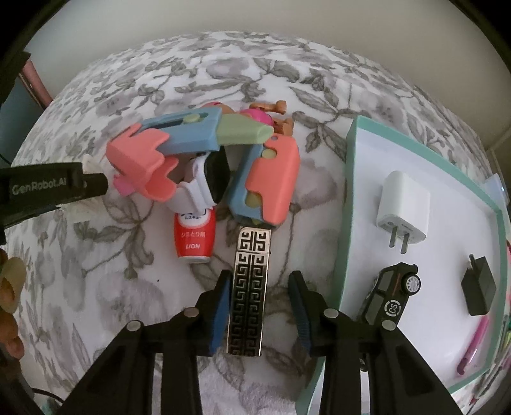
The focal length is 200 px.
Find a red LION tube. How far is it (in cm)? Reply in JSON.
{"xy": [193, 236], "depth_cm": 11.4}
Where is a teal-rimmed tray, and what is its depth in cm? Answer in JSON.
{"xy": [351, 192], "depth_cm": 11.5}
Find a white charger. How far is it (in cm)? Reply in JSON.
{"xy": [404, 201], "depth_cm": 10.9}
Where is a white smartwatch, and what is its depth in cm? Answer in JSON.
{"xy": [204, 179], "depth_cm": 10.4}
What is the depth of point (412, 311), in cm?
11.1
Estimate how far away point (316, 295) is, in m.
0.091
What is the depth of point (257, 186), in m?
0.122
